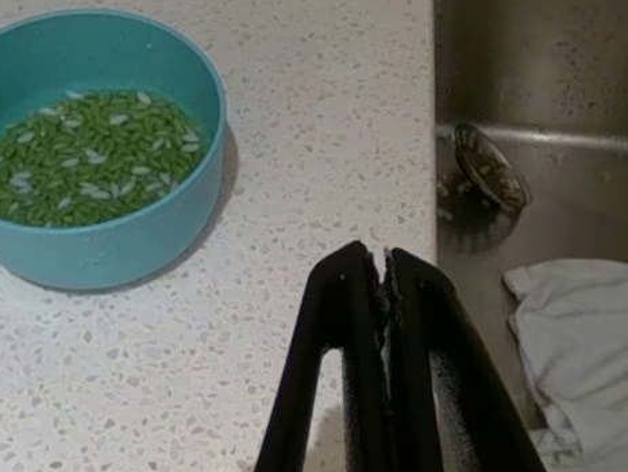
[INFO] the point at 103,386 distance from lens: 327 millimetres
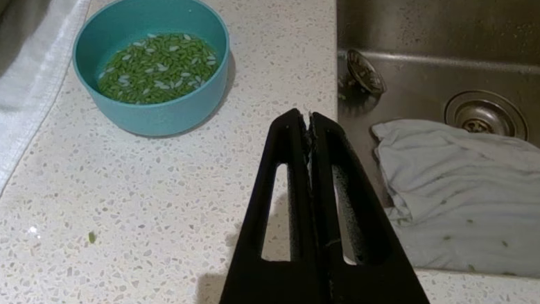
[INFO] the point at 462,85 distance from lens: 648 millimetres
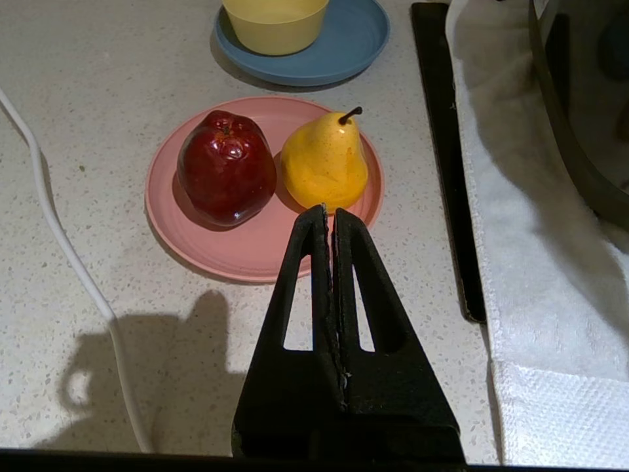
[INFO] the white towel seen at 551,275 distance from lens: 343 millimetres
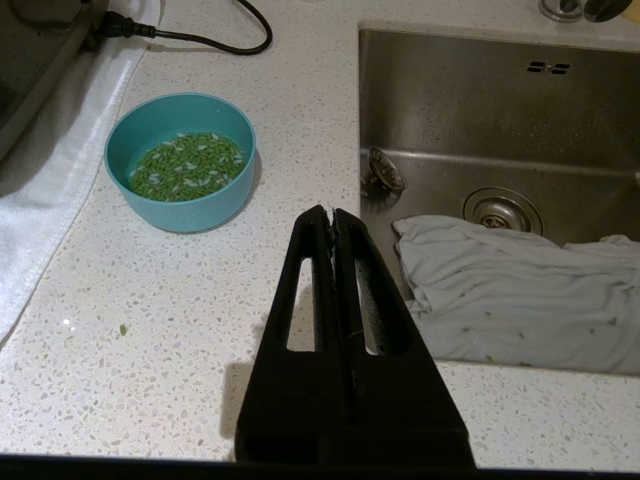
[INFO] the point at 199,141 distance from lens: 364 millimetres
